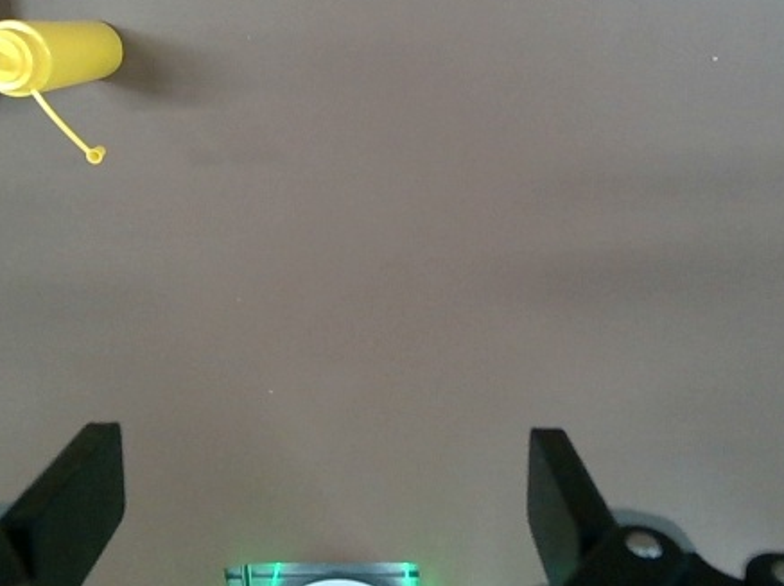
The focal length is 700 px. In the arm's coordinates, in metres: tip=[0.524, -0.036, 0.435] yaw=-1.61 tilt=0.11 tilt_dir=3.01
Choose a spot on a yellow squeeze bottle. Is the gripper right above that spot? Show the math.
Yellow squeeze bottle: at (24, 58)
Going straight down, the gripper lands at: (365, 145)
Offset right in the picture ≈ -0.206 m
Offset up in the picture ≈ 0.080 m
Picture right, in the arm's axes = (cos(yaw), sin(yaw)) = (cos(-1.61), sin(-1.61)) = (-0.039, -0.999)
Picture up, in the arm's axes = (-sin(yaw), cos(yaw)) = (0.999, -0.039)
Move = offset right × picture right + offset up × picture up = -0.206 × (-0.039, -0.999) + 0.080 × (0.999, -0.039) = (0.088, 0.203) m
Target = tip + move = (0.524, -0.036) + (0.088, 0.203) = (0.612, 0.167) m
Length of the move = √(0.088² + 0.203²) = 0.221 m
Lined up (within 0.02 m)? 0.221 ≥ 0.02, so no
